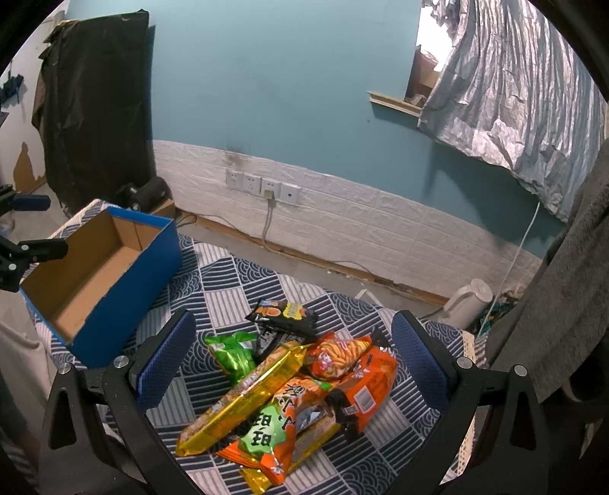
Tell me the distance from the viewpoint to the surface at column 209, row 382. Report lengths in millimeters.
297 millimeters
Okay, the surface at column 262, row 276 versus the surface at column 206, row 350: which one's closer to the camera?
the surface at column 206, row 350
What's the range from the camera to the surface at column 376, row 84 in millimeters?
570 millimeters
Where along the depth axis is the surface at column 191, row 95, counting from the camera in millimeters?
781 millimeters
